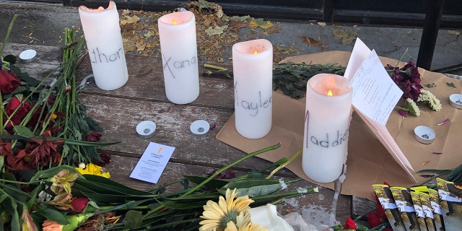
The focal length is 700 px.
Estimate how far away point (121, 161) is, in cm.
106.2
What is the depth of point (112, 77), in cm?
120.6
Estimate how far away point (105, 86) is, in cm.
121.5
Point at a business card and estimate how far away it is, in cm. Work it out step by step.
Pixel: (152, 162)
Edges: (138, 179), (167, 146)
Span in the image = sqrt((167 - 138)**2 + (179 - 146)**2) = 44 px
Real span ~ 6.7 cm
Distance = focal length * real span / span in the image = 700 * 6.7 / 44 = 106.6 cm
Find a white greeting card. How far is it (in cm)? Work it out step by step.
Pixel: (375, 97)
Edges: (356, 39), (415, 180)
Span in the image = sqrt((415 - 356)**2 + (180 - 39)**2) = 153 px
Real span ~ 23.3 cm
Distance = focal length * real span / span in the image = 700 * 23.3 / 153 = 106.6 cm
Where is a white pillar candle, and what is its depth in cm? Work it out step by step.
Pixel: (326, 127)
Edges: (322, 182), (329, 73)
Span in the image = sqrt((329 - 322)**2 + (182 - 73)**2) = 109 px
Real span ~ 15.3 cm
Distance = focal length * real span / span in the image = 700 * 15.3 / 109 = 98.3 cm
